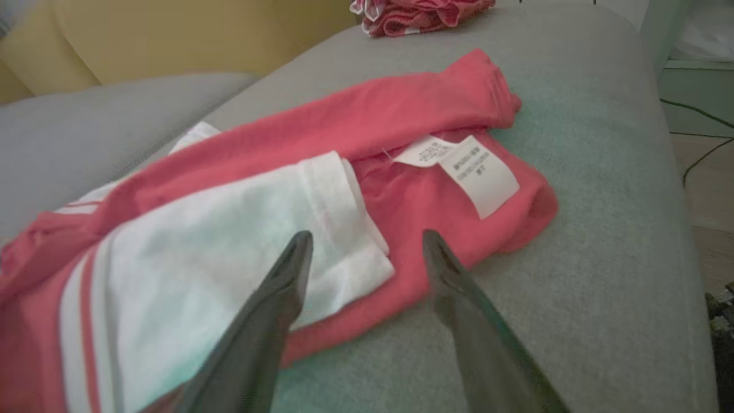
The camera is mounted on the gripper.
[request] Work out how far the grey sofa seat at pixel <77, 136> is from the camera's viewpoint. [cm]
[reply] Its depth is about 47.0 centimeters.
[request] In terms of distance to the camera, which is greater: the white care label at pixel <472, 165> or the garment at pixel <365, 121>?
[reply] That would be the garment.
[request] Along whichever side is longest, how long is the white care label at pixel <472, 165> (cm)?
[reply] Roughly 3.3 centimeters at its longest.
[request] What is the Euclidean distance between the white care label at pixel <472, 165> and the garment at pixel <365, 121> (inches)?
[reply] 2.7 inches or so.
